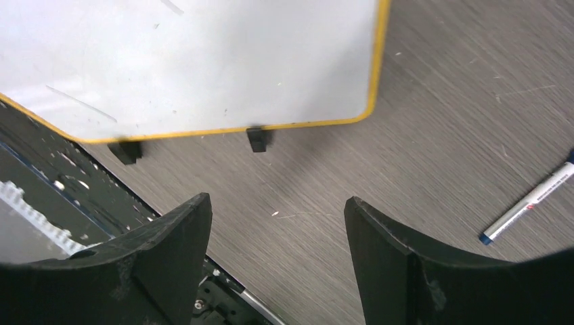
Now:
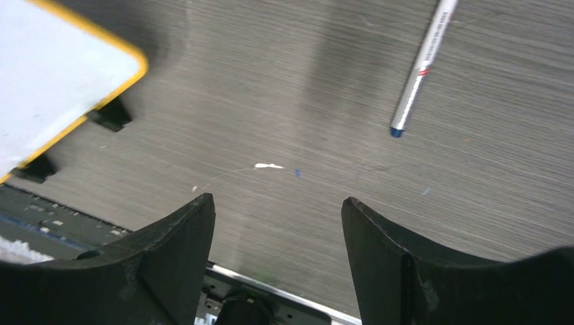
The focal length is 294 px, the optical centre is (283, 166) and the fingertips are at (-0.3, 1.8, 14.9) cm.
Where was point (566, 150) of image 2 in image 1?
out of view
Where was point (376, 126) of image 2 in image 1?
[469, 228]
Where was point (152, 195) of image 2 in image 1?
[224, 202]
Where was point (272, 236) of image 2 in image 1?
[324, 284]
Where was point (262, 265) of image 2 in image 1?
[297, 307]
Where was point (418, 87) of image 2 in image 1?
[520, 215]
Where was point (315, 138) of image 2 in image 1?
[415, 217]
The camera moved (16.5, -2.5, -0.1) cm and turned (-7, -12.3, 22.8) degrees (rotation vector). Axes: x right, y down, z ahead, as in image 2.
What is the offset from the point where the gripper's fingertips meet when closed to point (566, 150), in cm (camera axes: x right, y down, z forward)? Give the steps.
Same point in image 1: out of view, so can't triangulate
Estimated depth ≈ 21.6 cm
Right of the camera ≈ 21.1 cm
Down from the camera ≈ -1.2 cm
Offset = (right, down, depth) − fingertips = (21.1, -1.2, 21.6) − (-0.3, 1.8, 14.9) = (21.4, -3.0, 6.7) cm
Is that point where the fingertips would close? no
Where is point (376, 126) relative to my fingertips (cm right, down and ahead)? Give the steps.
Same point in image 1: (469, 228)
Lens distortion: small
Without the rotation = (469, 228) rotated by (7, 12.3, -22.8) degrees = (576, 96)
Disparity in x = 576 − 376 = 200 px
Pixels from centre = 576 − 283 = 293 px
Depth = (focal length × move right − pixels from centre × move ahead) ÷ disparity = (294 × 16.5 − 293 × (-0.1)) ÷ 200 = (4851 − (-29.3)) ÷ 200 = 4880.3 ÷ 200 = 24.4 cm
Right of the camera = (x − centre x) × depth ÷ focal length = (376 − 283) × 24.4 ÷ 294 = 7.7 cm
Down from the camera = (y − centre y) × depth ÷ focal length = (126 − 166) × 24.4 ÷ 294 = -3.3 cm
Offset = (right, down, depth) − fingertips = (7.7, -3.3, 24.4) − (-0.3, 1.8, 14.9) = (8.0, -5.1, 9.5) cm
Is that point where the fingertips would close? no
